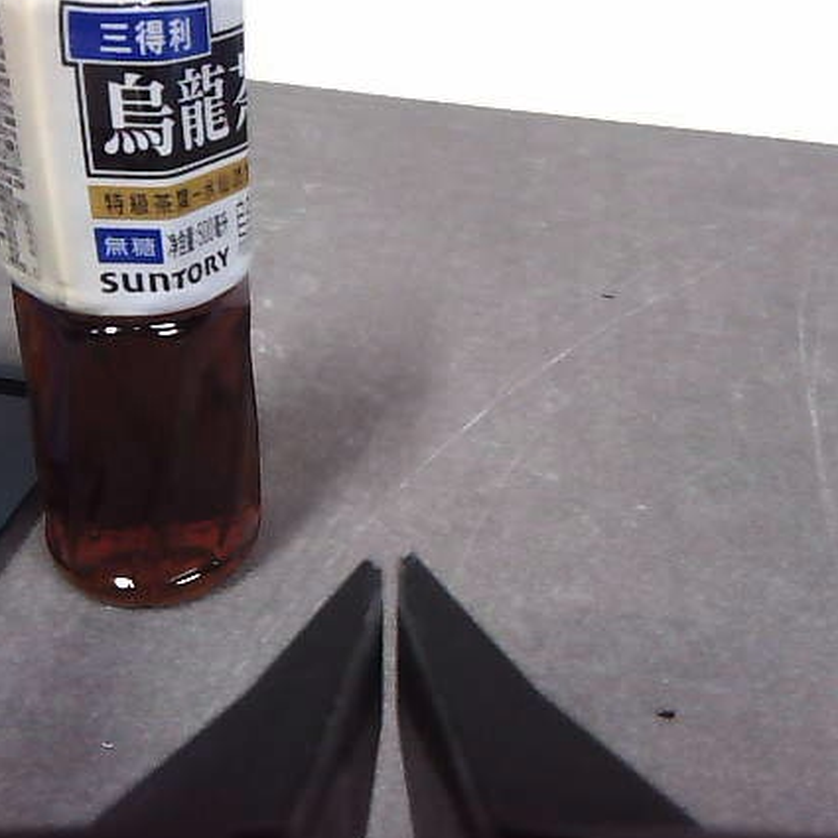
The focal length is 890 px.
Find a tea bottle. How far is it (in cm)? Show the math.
Pixel: (127, 241)
Edges: (3, 260), (251, 241)
Span in the image = √((251 - 3)² + (260 - 241)²) = 249 px
Actual span ≈ 5.7 cm
Distance from the camera = focal length × actual span / span in the image = 890 × 5.7 / 249 = 20.4 cm
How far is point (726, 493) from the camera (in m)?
0.321
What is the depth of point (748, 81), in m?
0.640
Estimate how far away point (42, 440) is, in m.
0.238
